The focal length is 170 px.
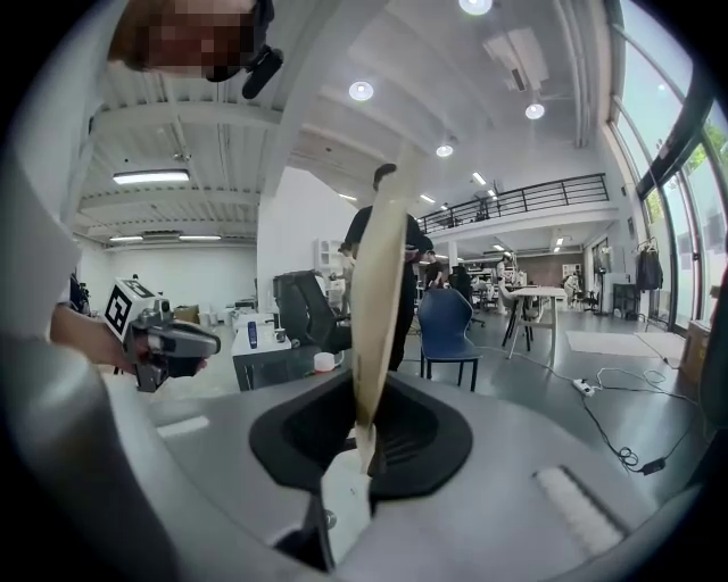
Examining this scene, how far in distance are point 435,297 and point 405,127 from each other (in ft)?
19.891

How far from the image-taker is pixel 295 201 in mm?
3233

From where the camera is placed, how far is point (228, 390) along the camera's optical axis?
1.416 meters

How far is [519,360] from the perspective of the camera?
4.747ft

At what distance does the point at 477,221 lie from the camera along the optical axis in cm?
524.5

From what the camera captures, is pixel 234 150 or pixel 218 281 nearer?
pixel 234 150

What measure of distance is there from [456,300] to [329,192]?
3.892 metres

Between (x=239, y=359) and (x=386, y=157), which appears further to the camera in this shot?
(x=386, y=157)

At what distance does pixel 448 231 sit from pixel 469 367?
5427mm

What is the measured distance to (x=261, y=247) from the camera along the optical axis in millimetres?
2476

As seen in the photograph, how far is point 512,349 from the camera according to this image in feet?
5.006

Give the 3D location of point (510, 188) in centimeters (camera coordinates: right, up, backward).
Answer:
(461.2, 318.6, -415.6)

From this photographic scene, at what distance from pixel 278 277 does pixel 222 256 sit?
3851mm

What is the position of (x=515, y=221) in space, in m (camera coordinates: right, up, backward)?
(4.323, 1.904, -3.917)

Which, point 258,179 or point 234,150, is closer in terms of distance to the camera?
point 234,150

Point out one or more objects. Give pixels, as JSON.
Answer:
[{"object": "long flat beige toothbrush", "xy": [381, 285]}]

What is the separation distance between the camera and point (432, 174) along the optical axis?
6447 mm

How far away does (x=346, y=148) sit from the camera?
16.922 ft
